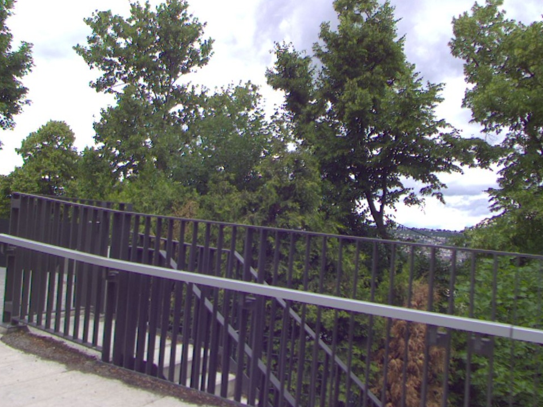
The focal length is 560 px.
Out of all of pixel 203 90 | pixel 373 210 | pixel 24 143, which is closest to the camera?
pixel 373 210

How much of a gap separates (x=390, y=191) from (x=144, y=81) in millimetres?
13258

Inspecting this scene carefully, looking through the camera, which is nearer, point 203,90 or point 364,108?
point 364,108

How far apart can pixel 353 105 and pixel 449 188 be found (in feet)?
13.9

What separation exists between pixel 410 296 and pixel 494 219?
10.5 m

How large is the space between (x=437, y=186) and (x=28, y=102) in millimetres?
15942

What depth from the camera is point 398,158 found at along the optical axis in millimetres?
20590

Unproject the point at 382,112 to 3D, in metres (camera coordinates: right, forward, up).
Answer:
(3.96, 20.76, 3.17)

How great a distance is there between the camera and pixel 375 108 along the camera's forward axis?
68.9 feet

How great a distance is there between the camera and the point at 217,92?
28287 millimetres

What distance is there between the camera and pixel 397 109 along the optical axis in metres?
18.6

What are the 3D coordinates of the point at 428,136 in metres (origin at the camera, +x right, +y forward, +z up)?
(5.37, 19.93, 2.22)

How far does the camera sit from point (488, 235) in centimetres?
1529

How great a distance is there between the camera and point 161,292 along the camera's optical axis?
4915 millimetres

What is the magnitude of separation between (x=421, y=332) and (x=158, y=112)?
21.6 meters

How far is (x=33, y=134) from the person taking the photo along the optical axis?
38969 mm

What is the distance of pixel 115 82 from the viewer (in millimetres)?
27164

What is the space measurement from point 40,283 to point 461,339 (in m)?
6.82

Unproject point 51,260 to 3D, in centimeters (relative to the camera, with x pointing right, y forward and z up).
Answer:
(-207, 513, -52)

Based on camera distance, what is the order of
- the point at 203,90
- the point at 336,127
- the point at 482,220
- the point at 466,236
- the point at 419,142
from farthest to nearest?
the point at 203,90
the point at 336,127
the point at 419,142
the point at 482,220
the point at 466,236

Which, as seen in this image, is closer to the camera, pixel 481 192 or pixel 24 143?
pixel 481 192

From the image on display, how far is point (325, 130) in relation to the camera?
20263mm

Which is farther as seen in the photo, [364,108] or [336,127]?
[336,127]
